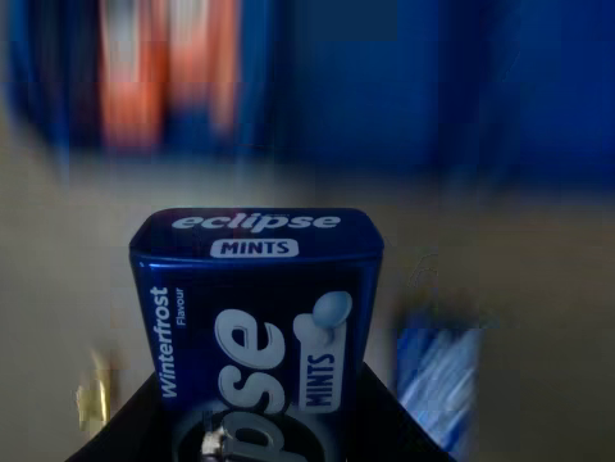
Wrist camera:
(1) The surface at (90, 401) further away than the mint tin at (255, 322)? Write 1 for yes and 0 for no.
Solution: 1
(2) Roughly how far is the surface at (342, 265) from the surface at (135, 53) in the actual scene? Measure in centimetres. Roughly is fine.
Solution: 21 centimetres
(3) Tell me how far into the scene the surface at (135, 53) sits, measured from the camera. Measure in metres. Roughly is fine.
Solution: 0.22 metres
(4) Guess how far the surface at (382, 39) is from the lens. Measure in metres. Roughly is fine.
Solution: 0.23 metres
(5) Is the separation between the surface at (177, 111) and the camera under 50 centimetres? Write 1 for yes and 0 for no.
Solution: 1
